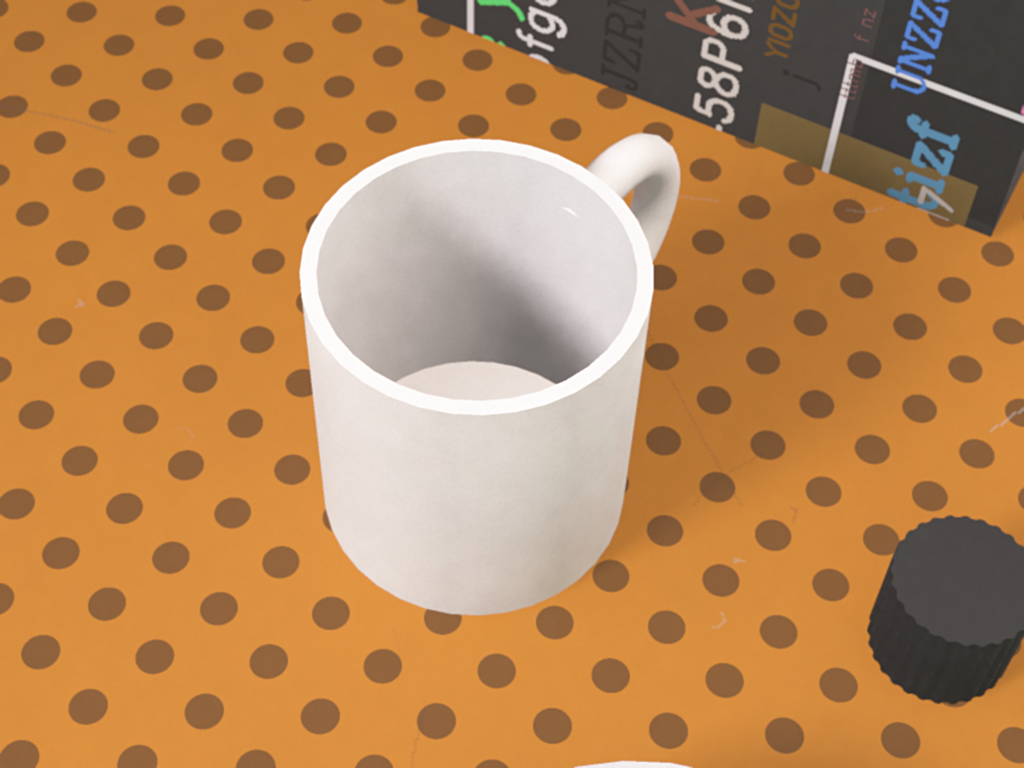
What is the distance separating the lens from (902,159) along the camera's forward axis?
0.455 metres

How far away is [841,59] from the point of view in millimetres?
441

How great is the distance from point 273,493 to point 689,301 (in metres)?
0.113

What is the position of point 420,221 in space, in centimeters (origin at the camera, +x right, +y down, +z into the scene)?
(-1.9, -3.4, 38.5)

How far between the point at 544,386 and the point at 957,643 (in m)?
0.114

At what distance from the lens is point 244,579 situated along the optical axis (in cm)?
39.9

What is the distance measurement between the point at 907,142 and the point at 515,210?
11.9cm

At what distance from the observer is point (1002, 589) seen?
0.372 metres

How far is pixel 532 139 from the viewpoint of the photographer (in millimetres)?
477

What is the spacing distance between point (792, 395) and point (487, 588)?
9.4 cm

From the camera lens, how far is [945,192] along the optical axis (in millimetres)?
456

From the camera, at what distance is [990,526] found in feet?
1.249

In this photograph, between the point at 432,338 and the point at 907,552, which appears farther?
the point at 432,338

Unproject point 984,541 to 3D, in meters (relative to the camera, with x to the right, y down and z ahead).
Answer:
(0.098, 0.033, 0.378)

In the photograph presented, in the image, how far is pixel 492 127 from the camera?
0.479 meters

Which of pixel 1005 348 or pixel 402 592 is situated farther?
pixel 1005 348

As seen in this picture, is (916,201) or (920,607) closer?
(920,607)

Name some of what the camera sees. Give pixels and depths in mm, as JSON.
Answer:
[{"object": "mug", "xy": [482, 321], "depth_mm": 417}]
